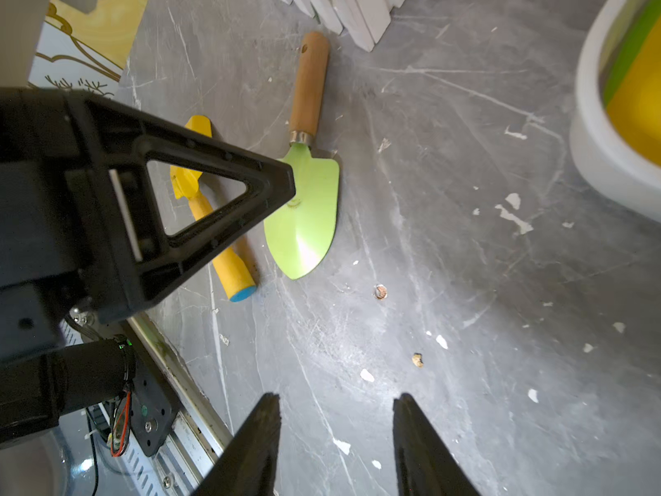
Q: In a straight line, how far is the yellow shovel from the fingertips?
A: 17.2 centimetres away.
